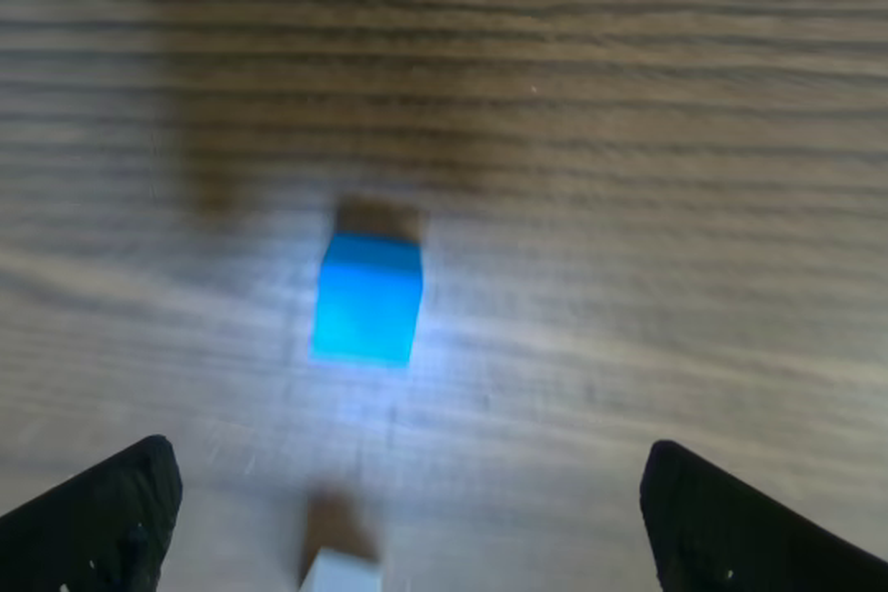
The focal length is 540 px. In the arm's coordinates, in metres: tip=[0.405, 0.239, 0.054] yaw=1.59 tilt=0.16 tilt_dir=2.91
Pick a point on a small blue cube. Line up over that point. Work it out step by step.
Small blue cube: pixel (369, 296)
Going straight down, the gripper lands at: (406, 357)
Gap right in the image ≈ -0.010 m
Gap up in the image ≈ 0.016 m
Image right, in the arm's axes = (cos(yaw), sin(yaw)) = (cos(1.59), sin(1.59)) = (-0.019, 1.000)
Image up, in the arm's axes = (-sin(yaw), cos(yaw)) = (-1.000, -0.019)
Move = gap right × image right + gap up × image up = -0.010 × (-0.019, 1.000) + 0.016 × (-1.000, -0.019) = (-0.016, -0.010) m
Goal = tip + move = (0.405, 0.239) + (-0.016, -0.010) = (0.389, 0.229) m
Distance to move = √((-0.016)² + (-0.010)²) = 0.019 m
Lined up to begin with (within 0.02 m)? 0.019 < 0.02, so yes
